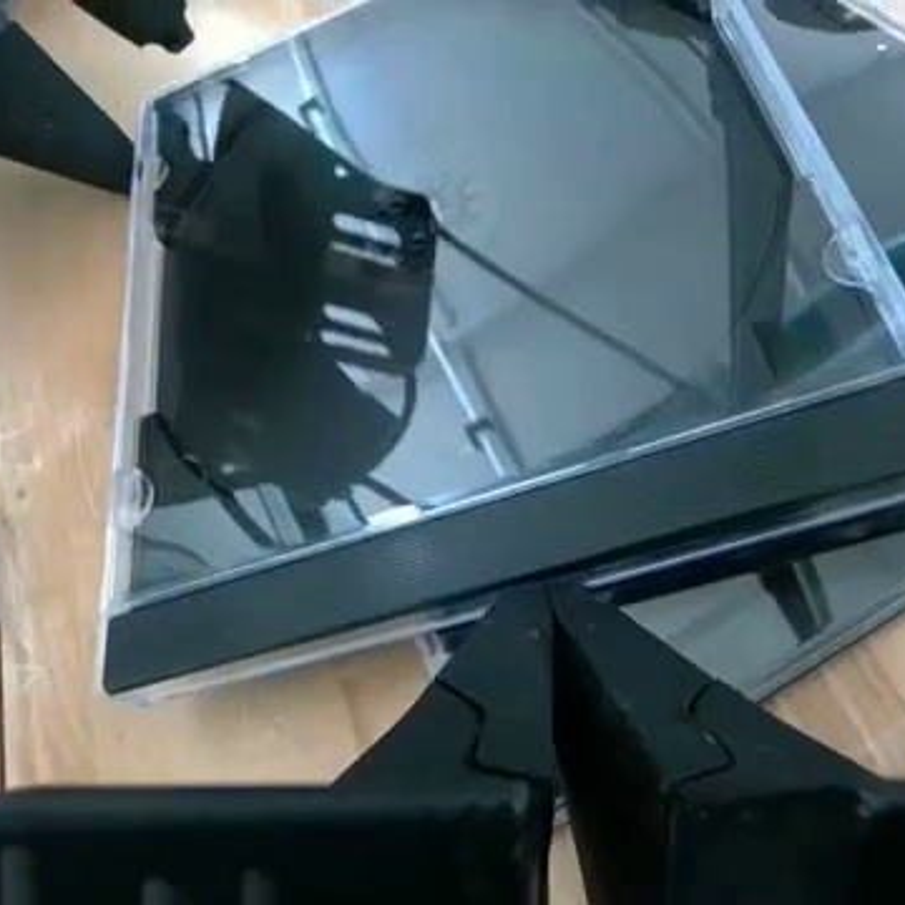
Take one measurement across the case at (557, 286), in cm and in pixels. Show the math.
Real size ≈ 14.9 cm
Edge pixels: (121, 380), (863, 221)
Size in pixels = sqrt((863 - 121)^2 + (380 - 221)^2) = 759 px
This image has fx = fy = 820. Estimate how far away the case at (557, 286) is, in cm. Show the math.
Depth = focal length * real size / size in pixels = 820 * 14.9 / 759 = 16.1 cm
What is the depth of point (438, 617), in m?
0.123
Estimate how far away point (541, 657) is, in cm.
8.1
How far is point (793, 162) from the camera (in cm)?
14.5
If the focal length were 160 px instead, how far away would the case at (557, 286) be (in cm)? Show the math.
Depth = focal length * real size / size in pixels = 160 * 14.9 / 759 = 3.1 cm
